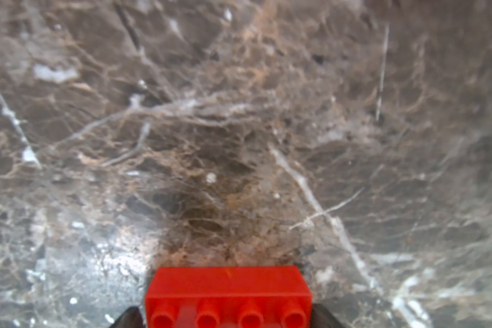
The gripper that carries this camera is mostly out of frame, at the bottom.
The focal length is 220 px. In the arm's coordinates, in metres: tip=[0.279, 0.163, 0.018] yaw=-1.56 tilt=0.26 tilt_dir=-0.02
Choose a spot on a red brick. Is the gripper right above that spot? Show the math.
Red brick: pixel (228, 320)
Where the gripper would land: (226, 317)
Error right in the picture ≈ 0.001 m
Error up in the picture ≈ 0.007 m
Picture right, in the arm's axes = (cos(yaw), sin(yaw)) = (cos(-1.56), sin(-1.56)) = (0.011, -1.000)
Picture up, in the arm's axes = (-sin(yaw), cos(yaw)) = (1.000, 0.011)
Move = error right · picture right + error up · picture up = 0.001 · (0.011, -1.000) + 0.007 · (1.000, 0.011) = (0.007, -0.001) m
Target = tip + move = (0.279, 0.163) + (0.007, -0.001) = (0.286, 0.162) m
Distance to move = √(0.007² + (-0.001)²) = 0.007 m
Lined up (within 0.02 m)? 0.007 < 0.02, so yes
